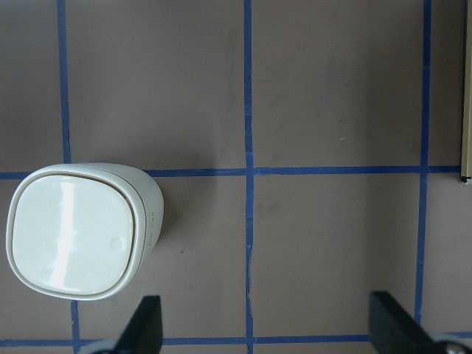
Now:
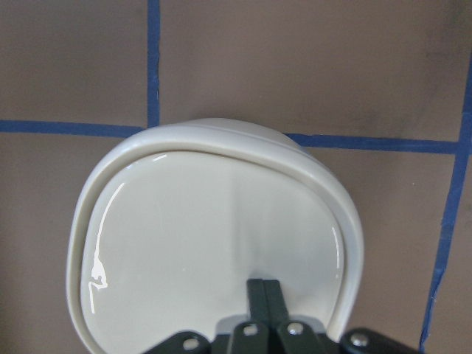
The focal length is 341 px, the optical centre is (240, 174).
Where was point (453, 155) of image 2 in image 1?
[244, 176]
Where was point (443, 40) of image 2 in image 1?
[228, 113]
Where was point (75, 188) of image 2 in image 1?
hidden
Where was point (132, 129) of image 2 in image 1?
hidden
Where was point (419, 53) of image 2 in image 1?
[216, 121]
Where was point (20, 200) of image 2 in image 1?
out of view
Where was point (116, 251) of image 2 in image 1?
[31, 230]
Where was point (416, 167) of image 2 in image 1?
[225, 184]
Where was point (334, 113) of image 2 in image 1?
[174, 156]
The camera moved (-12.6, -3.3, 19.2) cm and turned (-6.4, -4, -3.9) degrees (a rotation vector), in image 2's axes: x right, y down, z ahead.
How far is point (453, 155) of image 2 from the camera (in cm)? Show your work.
Match in image 1: (244, 176)
Lens distortion: small
Corrected for the turn = (244, 176) rotated by (6.4, 4, 3.9) degrees = (269, 139)
Shift in x = 269 − 453 = -184 px
Pixels from centre = 269 − 240 = 29 px
Depth = (focal length × move right − pixels from centre × move ahead) ÷ shift = (341 × (-12.6) − 29 × 19.2) ÷ (-184) = (-4296.6 − 556.8) ÷ (-184) = -4853.4 ÷ (-184) = 26.4 cm
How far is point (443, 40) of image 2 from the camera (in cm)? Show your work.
Match in image 1: (228, 113)
Lens distortion: small
Corrected for the turn = (228, 113) rotated by (6.4, 4, 3.9) degrees = (257, 73)
Shift in x = 257 − 443 = -186 px
Pixels from centre = 257 − 240 = 17 px
Depth = (focal length × move right − pixels from centre × move ahead) ÷ shift = (341 × (-12.6) − 17 × 19.2) ÷ (-186) = (-4296.6 − 326.4) ÷ (-186) = -4623 ÷ (-186) = 24.9 cm
